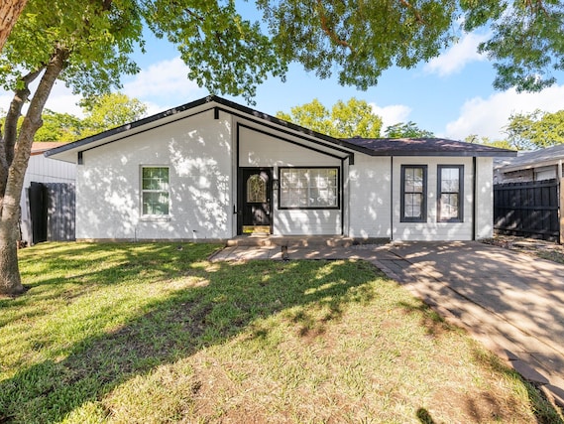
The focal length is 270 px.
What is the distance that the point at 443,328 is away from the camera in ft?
9.38

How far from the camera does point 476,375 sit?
6.88 feet

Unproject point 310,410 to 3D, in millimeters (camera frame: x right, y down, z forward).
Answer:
(191, 1314, 1789)

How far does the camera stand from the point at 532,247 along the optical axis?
7050 millimetres

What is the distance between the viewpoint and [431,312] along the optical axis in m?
3.25

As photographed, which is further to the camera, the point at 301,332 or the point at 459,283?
the point at 459,283

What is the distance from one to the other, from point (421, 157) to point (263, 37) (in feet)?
18.3

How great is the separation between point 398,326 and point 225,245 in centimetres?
585

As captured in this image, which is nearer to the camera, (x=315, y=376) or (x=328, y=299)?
(x=315, y=376)

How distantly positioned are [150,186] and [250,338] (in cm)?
737

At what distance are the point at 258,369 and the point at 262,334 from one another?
0.57m

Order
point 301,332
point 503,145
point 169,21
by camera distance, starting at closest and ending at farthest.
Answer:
point 301,332 → point 169,21 → point 503,145

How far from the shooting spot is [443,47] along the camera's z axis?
232 inches

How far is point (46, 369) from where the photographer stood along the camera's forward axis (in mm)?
2244

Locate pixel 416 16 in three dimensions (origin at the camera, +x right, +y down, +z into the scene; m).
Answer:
(2.76, -3.99, 5.49)

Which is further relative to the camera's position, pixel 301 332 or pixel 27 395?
pixel 301 332

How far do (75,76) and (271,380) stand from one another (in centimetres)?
987

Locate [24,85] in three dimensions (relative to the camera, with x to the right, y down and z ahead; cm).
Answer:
(-419, -205, 444)

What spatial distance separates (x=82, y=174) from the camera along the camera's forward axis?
8506mm

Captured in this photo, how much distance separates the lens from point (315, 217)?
897cm

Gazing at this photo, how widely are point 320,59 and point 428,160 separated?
4.43m

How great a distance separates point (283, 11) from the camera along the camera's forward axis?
19.3 feet

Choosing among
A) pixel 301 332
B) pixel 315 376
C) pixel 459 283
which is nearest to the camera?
pixel 315 376
